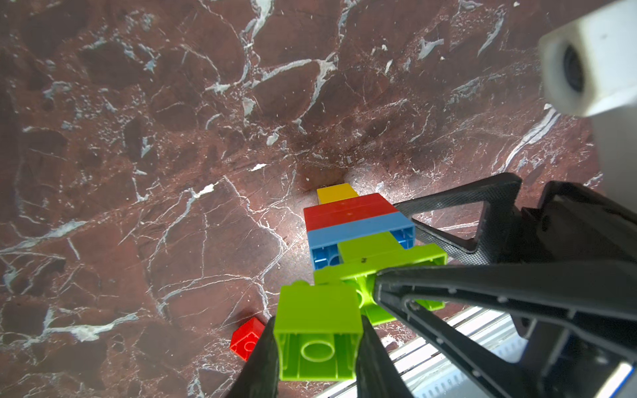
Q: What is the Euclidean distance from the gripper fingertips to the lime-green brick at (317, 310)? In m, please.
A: Approximately 0.016 m
